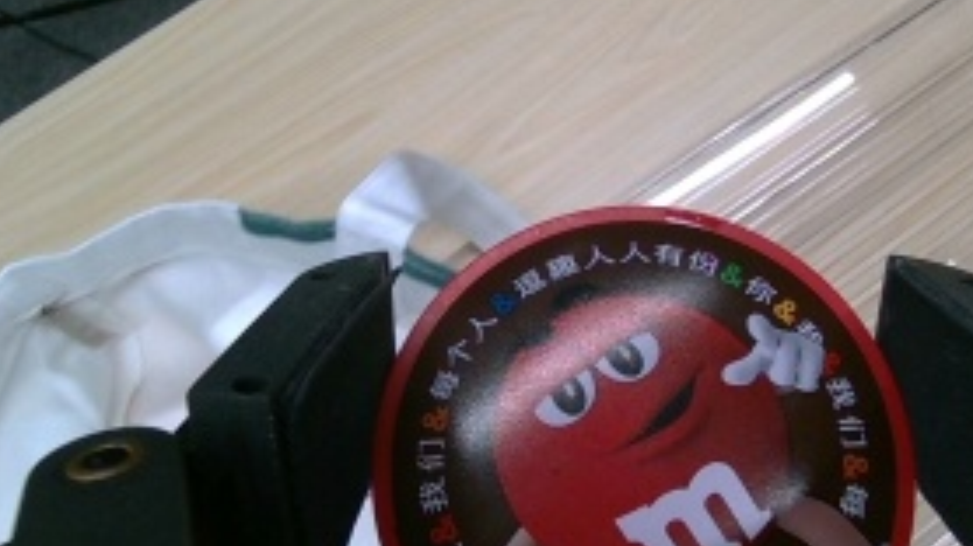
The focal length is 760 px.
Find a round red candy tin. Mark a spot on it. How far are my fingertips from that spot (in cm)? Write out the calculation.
Where the fingertips would meet: at (656, 322), depth ≈ 11.2 cm
Round red candy tin: at (642, 495), depth ≈ 7.4 cm
Ahead = object depth - fingertip depth = 7.4 - 11.2 = -3.8 cm
Right of the fingertips ≈ -0.5 cm
Down from the fingertips ≈ 1.6 cm
Total distance = sqrt(ahead^2 + right^2 + down^2) = sqrt((-3.8)^2 + (-0.5)^2 + 1.6^2) = 4.2 cm
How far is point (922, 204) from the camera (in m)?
0.32
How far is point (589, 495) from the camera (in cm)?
7.4
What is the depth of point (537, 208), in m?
0.33
